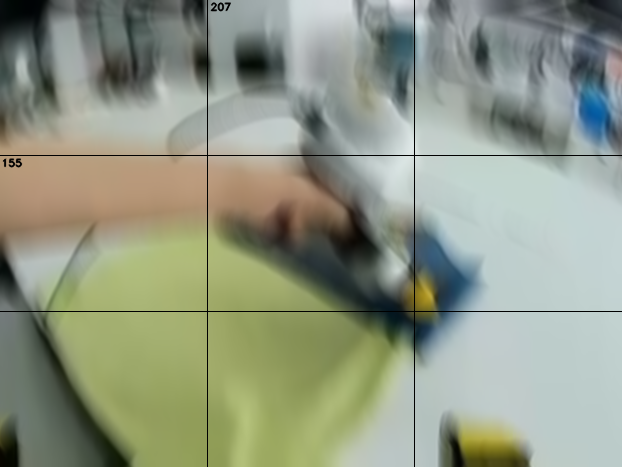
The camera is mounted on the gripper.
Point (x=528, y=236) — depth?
Depth: 507 millimetres.
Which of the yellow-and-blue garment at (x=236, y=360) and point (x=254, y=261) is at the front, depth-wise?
The yellow-and-blue garment at (x=236, y=360), I think.
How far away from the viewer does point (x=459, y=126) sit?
Maybe 1037 millimetres.
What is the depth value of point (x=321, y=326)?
Roughly 325 millimetres from the viewpoint.
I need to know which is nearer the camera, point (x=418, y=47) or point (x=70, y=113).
Looks like point (x=70, y=113).
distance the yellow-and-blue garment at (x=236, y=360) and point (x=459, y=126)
roughly 1026 millimetres
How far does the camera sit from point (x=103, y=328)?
299 millimetres, roughly.
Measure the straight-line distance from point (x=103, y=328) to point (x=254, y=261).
About 182 millimetres.
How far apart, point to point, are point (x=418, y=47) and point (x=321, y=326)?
Roughly 2378 millimetres in a straight line.
